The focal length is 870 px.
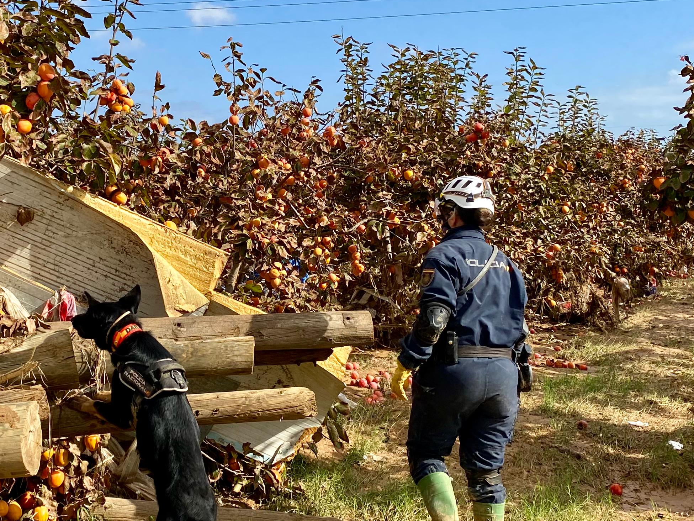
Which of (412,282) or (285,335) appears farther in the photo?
(412,282)

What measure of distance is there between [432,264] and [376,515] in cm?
166

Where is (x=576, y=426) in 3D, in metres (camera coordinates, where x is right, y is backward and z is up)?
(1.84, -7.43, -1.34)

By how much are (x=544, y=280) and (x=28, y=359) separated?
28.5 feet

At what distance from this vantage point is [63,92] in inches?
179

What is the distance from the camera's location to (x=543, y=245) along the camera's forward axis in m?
10.5

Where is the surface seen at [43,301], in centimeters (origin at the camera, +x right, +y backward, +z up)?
(-155, -429, -21)

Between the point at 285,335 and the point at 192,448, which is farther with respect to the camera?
the point at 285,335

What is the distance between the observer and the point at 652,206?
7111 millimetres

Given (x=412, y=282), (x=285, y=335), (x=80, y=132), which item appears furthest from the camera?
(x=412, y=282)

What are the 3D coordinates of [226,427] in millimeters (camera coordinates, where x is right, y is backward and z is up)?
(-693, -4915, -952)

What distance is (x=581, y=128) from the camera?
45.1 feet

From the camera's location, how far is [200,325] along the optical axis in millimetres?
3999

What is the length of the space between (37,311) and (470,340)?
220cm

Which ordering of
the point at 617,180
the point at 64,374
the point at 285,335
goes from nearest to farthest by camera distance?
the point at 64,374 < the point at 285,335 < the point at 617,180

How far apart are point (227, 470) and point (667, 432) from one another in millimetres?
4073

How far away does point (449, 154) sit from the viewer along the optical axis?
942 cm

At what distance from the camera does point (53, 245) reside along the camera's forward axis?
4.26 m

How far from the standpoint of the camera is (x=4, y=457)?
2790mm

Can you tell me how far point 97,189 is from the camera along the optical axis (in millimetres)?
4782

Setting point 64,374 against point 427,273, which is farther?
point 427,273

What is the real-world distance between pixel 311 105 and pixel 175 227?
175 cm

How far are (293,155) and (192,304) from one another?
275 centimetres
